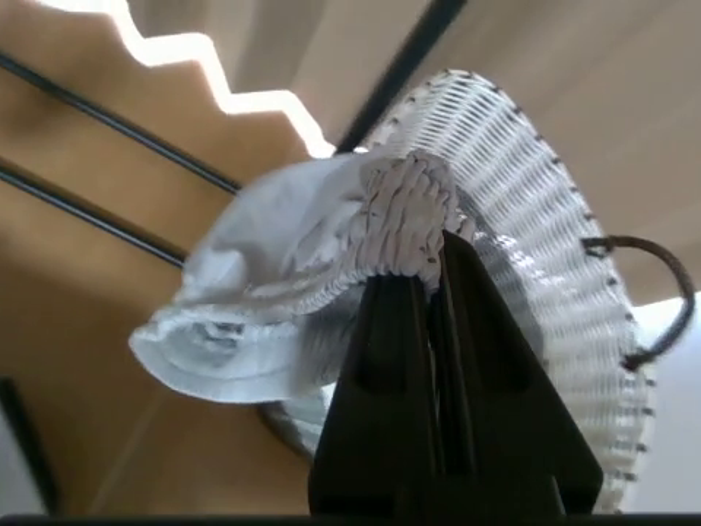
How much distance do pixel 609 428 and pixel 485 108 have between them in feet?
1.252

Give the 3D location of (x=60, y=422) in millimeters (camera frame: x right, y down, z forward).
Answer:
(-389, 216, 675)

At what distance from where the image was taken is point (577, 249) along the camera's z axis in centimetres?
54.7

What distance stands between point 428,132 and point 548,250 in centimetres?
21.2

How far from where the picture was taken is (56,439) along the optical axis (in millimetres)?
668

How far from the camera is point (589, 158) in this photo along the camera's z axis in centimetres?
78.7

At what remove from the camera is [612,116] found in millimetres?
711

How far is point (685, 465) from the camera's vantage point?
807 mm

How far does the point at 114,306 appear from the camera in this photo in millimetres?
735

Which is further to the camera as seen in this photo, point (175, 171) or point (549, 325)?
point (175, 171)

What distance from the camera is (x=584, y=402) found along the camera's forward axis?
533 millimetres

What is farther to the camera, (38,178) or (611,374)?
(38,178)

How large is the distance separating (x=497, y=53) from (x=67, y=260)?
69.2 cm

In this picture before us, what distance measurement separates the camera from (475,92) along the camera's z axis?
21.43 inches

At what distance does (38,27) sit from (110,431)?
63.1 centimetres

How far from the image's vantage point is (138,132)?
31.79 inches

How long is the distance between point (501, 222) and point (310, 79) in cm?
43.1

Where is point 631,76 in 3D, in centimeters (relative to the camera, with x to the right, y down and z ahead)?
(40.1, -26.6, 64.8)

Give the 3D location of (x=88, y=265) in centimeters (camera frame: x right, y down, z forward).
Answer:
(-38.3, 0.4, 73.6)

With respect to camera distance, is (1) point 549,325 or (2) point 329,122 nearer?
(1) point 549,325

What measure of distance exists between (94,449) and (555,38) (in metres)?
0.846
